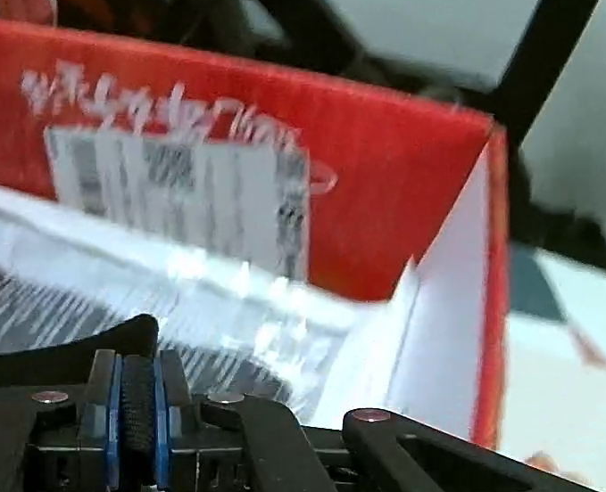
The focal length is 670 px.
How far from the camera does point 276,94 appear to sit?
26.1cm

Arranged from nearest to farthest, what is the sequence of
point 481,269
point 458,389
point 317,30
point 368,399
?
point 458,389 → point 481,269 → point 368,399 → point 317,30

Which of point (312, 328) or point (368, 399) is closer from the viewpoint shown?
point (368, 399)

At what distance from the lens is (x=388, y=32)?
104.1 centimetres

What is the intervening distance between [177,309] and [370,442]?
20.0 centimetres

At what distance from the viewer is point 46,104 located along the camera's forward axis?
0.944 feet

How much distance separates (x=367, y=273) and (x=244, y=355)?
6.8 cm

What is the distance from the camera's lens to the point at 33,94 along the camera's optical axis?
28.6 cm

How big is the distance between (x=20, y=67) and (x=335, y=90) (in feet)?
0.476

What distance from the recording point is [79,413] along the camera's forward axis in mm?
102

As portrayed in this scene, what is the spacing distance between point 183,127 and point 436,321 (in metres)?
0.134

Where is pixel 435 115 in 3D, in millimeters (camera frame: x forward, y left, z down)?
(251, -52, -49)

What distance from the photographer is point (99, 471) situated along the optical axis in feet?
0.304

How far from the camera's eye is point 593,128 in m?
1.030

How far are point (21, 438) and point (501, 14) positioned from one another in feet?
3.336

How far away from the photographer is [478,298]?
0.191 m

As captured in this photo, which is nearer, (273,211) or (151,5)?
(273,211)

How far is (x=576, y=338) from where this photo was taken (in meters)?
0.353

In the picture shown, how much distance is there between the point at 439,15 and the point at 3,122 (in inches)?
33.08

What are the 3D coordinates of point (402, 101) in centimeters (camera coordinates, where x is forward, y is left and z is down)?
(25.4, -4.0, -5.5)

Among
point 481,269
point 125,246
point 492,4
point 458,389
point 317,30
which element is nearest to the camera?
point 458,389

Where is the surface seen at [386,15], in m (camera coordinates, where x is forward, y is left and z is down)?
(1.023, -0.146, -0.362)

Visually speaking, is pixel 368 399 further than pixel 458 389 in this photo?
Yes
